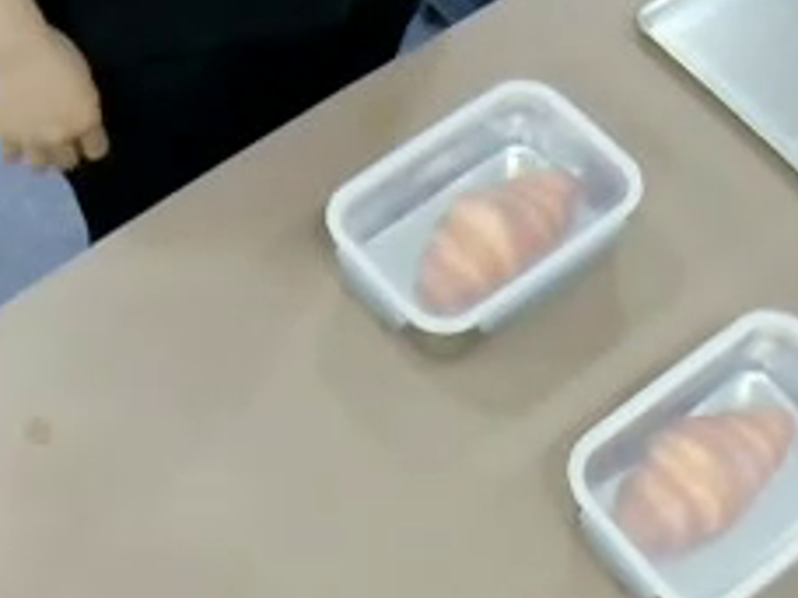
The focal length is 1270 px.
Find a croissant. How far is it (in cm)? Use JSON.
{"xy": [708, 463], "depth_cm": 75.0}
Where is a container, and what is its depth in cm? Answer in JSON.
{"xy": [764, 365], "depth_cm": 78.7}
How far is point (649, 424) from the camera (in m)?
0.777
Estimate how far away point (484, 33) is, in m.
0.927
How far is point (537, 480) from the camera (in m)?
0.794
